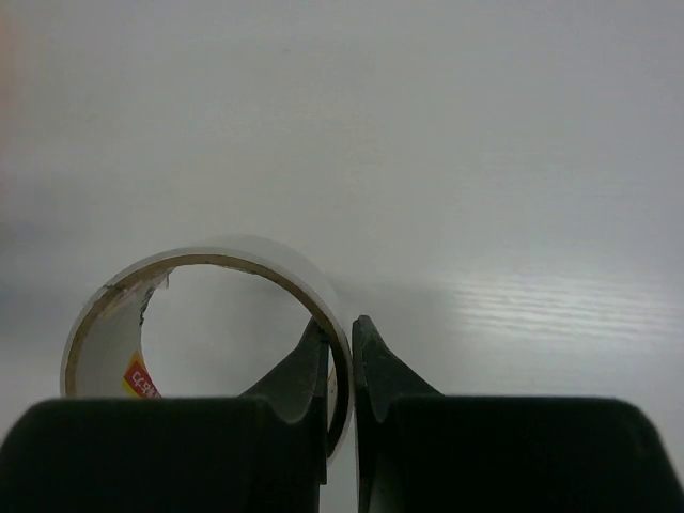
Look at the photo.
Question: Which has the larger distance to the camera, the spot at x=5, y=128 or the spot at x=603, y=112?
A) the spot at x=5, y=128 B) the spot at x=603, y=112
Answer: A

Question: How far away does the spot at x=74, y=102 sit from the point where this was shot?
A) 16.2 centimeters B) 35.0 centimeters
Answer: B

Question: depth from camera for the spot at x=412, y=35
A) 29.9 centimeters B) 63.4 centimeters C) 283.7 centimeters D) 134.1 centimeters
Answer: A

